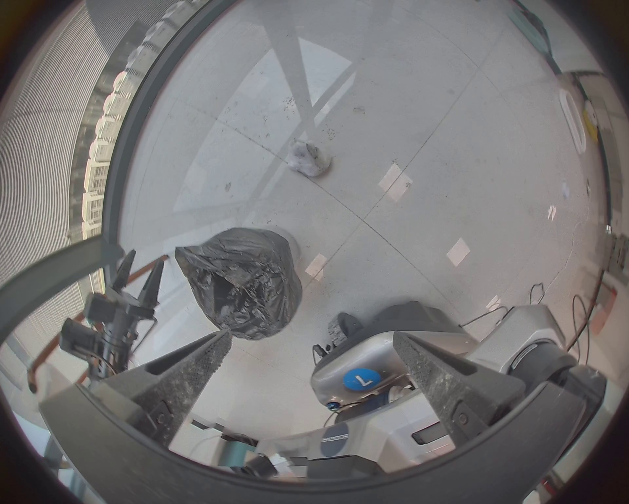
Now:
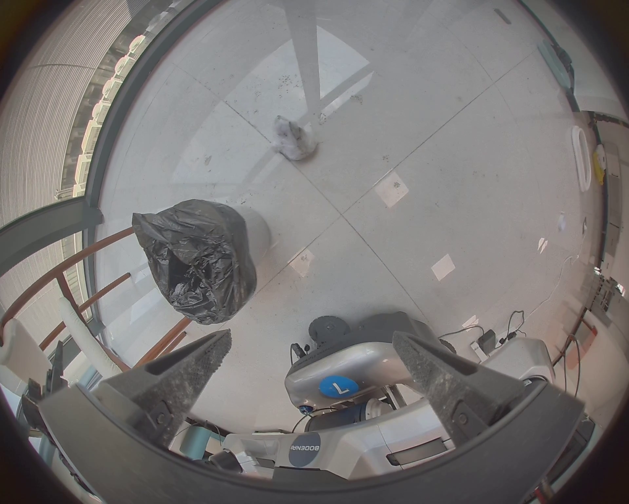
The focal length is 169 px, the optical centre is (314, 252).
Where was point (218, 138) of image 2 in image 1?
[234, 164]
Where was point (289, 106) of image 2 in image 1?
[299, 125]
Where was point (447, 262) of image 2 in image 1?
[461, 246]
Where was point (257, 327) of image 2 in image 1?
[293, 336]
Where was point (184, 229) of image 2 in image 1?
[232, 256]
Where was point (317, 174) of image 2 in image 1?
[334, 186]
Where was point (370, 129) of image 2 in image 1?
[376, 137]
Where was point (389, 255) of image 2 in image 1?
[410, 250]
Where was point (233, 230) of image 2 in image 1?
[279, 251]
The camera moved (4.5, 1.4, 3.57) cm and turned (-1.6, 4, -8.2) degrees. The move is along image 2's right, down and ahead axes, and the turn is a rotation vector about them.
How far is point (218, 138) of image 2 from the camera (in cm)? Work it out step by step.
Same point in image 1: (234, 164)
Lens distortion: too large to triangulate
Depth by eye ≈ 38.3 cm
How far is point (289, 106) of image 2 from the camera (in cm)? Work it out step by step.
Same point in image 1: (299, 125)
Lens distortion: too large to triangulate
Depth by eye ≈ 35.2 cm
